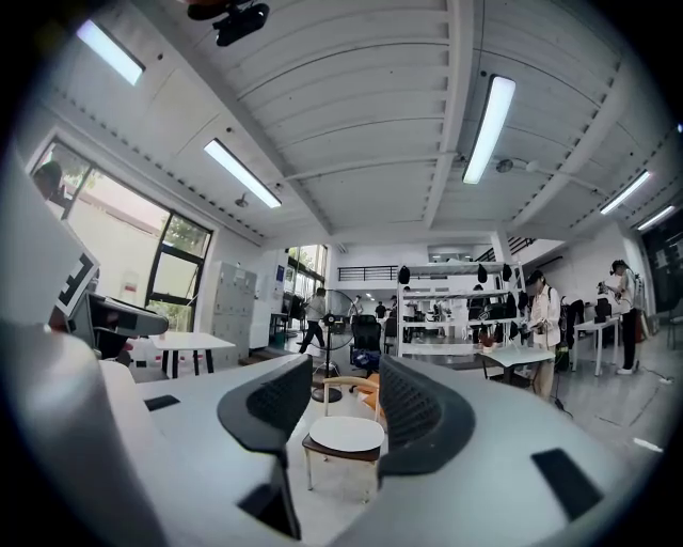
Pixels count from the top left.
The camera's distance to the point at x=376, y=329 is greater than its distance to the point at x=338, y=189 by 1.3 ft.
The camera's distance to the point at x=225, y=238 is greater than its distance to the point at x=211, y=266 by 1.5 ft.
The camera's distance to the point at x=333, y=231 is greater than its distance to the point at x=295, y=200 by 3.1 ft.
The depth at the point at x=379, y=236 is 11.2 ft.
The Euclidean distance from the point at x=225, y=238 to the point at x=338, y=189 measures 9.3 ft.
